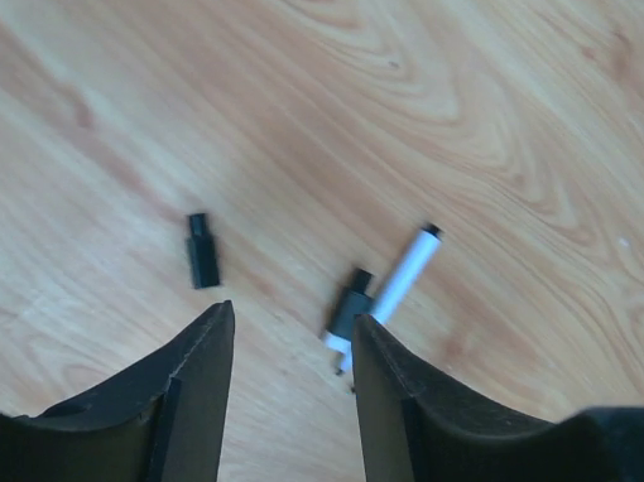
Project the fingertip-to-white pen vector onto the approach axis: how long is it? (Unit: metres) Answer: ~0.078 m
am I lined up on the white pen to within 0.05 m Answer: no
